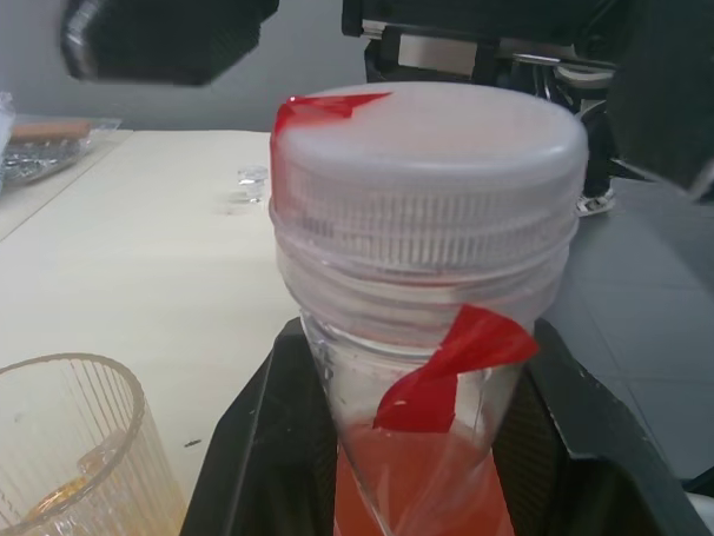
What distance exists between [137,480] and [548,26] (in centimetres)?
15.9

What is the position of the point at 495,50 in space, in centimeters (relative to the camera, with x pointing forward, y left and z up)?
(9.7, -2.9, 4.6)

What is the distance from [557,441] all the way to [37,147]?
611 millimetres

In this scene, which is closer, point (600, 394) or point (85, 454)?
point (600, 394)

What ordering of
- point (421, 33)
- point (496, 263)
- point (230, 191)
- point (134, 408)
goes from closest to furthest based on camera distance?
point (496, 263) < point (421, 33) < point (134, 408) < point (230, 191)

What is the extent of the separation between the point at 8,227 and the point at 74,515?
0.394 metres

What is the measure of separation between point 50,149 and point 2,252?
7.30 inches

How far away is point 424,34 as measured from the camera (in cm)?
10.0

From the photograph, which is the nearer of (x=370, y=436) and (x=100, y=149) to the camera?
(x=370, y=436)

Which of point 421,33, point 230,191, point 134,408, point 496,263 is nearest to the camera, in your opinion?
point 496,263

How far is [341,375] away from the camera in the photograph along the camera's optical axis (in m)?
0.063

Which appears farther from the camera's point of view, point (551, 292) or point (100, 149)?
point (100, 149)

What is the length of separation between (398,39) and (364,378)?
7.8 cm

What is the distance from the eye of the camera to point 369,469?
7.0cm

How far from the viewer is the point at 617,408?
0.060 metres

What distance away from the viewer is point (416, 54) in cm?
10.5

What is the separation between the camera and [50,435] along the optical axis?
6.59 inches

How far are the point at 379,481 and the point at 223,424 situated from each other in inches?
1.02

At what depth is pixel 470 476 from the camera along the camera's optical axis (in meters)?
0.072

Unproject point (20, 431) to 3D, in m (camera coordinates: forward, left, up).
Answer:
(0.161, 0.117, -0.057)

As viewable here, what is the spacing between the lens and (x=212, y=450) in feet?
0.198

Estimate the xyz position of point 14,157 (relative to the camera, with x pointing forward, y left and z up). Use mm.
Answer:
(479, 353, 114)

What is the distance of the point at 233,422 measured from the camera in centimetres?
6.2
